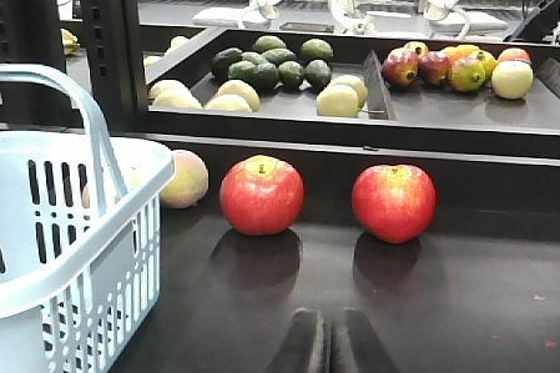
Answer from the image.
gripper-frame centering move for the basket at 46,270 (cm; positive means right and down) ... [-16.0, 9.5]
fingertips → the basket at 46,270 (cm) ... 29.0
